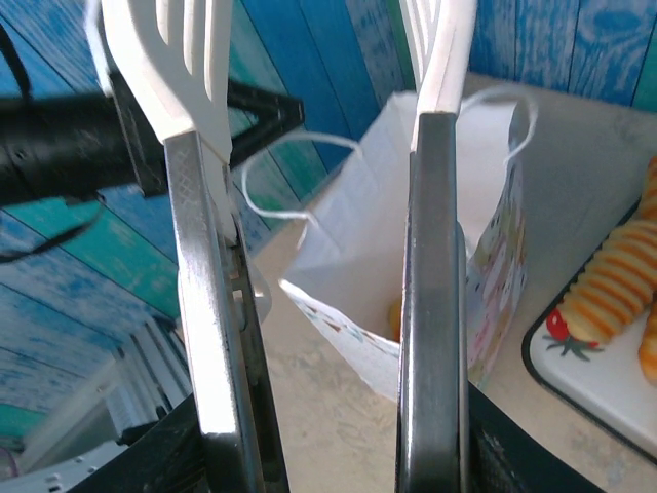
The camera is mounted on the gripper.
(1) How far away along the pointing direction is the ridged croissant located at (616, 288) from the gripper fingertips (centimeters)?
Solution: 27.5
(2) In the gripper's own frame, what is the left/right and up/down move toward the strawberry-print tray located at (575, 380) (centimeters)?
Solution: right 25.2 and down 24.5
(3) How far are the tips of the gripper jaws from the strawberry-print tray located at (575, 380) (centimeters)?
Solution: 42.3
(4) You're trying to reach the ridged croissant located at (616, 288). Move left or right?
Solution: right
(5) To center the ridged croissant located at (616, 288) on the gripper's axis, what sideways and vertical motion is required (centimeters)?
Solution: right 29.0 and down 15.6
